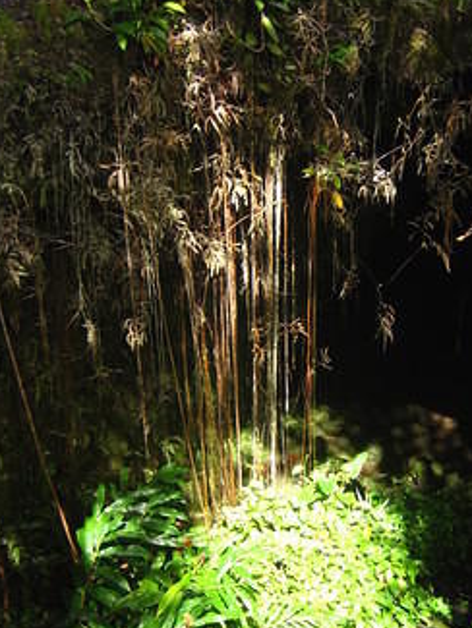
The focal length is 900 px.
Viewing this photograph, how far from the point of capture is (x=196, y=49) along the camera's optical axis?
3.67m

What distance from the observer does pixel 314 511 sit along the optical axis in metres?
4.45

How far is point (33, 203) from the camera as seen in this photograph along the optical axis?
3.59 meters

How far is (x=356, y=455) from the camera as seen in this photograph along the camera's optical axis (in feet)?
15.7

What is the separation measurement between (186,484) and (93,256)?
1.25 metres

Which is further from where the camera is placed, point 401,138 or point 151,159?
point 401,138

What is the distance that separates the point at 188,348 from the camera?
13.6 feet

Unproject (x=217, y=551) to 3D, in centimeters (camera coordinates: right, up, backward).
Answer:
(-8, -107, -405)

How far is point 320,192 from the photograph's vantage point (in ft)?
13.3

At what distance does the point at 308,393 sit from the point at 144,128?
1.59 metres

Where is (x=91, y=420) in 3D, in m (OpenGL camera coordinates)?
(-0.65, -0.48, -4.13)

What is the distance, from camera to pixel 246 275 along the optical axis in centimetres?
405

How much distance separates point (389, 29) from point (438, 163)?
0.65m

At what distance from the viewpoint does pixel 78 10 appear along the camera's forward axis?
358 centimetres

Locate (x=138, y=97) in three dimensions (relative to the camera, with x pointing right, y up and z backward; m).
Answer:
(-0.38, 0.86, -3.64)

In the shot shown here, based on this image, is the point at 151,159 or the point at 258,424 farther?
the point at 258,424

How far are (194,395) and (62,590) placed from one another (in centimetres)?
103

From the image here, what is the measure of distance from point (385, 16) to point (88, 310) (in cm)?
189

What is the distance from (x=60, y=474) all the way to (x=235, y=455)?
0.83 metres

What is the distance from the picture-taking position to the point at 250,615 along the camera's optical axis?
3.81 metres
